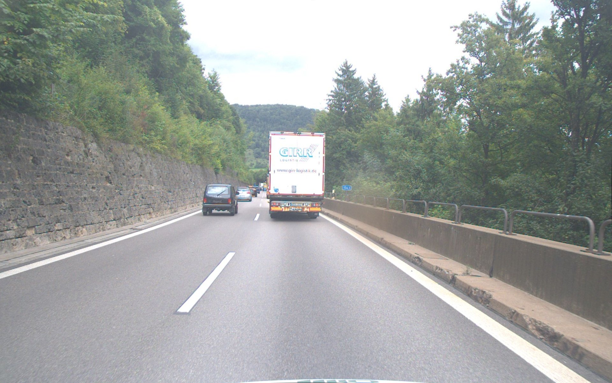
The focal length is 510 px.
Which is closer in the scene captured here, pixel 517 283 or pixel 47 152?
pixel 517 283

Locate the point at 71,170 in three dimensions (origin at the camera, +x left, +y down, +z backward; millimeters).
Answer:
(7047, -501, -15144)

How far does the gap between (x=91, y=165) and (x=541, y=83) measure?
14.7m

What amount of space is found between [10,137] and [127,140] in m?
9.65

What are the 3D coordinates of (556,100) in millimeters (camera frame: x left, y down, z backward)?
(-8761, -3007, -18384)

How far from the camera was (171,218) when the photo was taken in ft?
79.4

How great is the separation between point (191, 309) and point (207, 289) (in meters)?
1.36

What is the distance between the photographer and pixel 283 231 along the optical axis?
18.3m

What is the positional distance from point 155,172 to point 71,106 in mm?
9166

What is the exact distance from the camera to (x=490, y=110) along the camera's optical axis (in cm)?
2188

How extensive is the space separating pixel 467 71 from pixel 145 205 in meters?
15.1

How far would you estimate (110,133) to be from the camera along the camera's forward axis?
20038 mm

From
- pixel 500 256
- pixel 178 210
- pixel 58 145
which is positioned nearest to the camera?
pixel 500 256

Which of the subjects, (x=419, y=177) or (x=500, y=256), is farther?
(x=419, y=177)

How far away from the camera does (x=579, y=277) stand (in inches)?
242

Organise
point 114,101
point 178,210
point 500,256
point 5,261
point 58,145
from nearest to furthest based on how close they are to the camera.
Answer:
point 500,256, point 5,261, point 58,145, point 114,101, point 178,210

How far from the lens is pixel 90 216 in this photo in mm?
15599

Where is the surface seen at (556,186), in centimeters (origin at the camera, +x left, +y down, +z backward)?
(-784, -6, -1642)

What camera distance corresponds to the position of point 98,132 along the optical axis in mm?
18017

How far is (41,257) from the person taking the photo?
1087 cm

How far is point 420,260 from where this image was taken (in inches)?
424

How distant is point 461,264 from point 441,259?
1.80 feet

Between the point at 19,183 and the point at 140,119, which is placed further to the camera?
the point at 140,119
